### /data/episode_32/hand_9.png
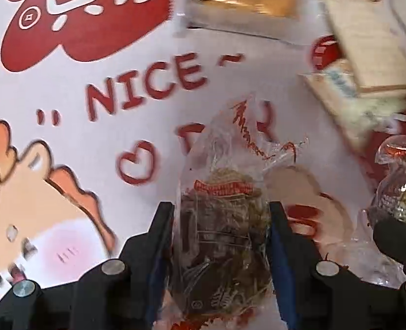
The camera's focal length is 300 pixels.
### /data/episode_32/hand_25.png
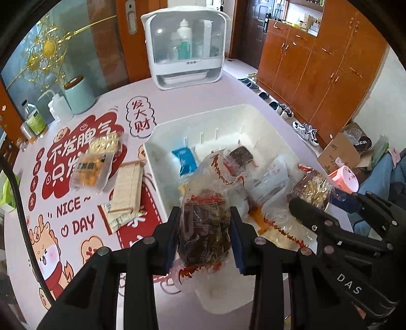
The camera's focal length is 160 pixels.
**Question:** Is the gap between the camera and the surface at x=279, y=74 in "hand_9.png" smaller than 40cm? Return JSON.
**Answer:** {"answer": true}

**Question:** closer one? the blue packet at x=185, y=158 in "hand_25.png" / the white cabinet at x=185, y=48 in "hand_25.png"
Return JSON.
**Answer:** {"answer": "blue packet"}

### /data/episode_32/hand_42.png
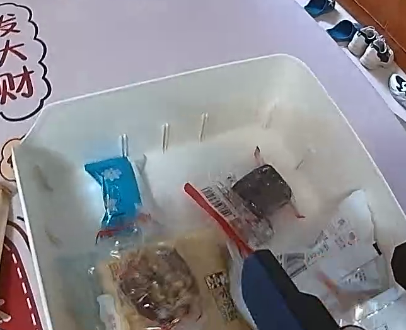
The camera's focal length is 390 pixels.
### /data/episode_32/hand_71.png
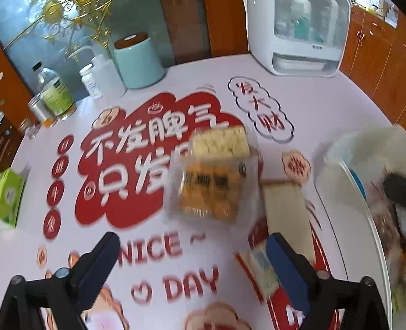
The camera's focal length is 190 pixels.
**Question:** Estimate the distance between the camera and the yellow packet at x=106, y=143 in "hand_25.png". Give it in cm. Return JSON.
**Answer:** {"answer_cm": 32.5}

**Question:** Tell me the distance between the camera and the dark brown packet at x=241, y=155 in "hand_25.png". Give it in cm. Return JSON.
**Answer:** {"answer_cm": 32.3}

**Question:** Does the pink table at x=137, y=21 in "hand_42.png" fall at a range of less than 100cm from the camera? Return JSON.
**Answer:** {"answer": true}

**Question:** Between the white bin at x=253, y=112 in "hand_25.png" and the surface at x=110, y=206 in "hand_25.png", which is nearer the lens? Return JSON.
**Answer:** {"answer": "surface at x=110, y=206 in \"hand_25.png\""}

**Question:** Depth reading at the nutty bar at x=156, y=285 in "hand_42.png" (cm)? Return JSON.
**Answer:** {"answer_cm": 23.6}

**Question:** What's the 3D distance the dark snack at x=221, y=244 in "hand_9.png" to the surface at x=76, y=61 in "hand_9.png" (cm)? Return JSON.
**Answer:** {"answer_cm": 19.8}

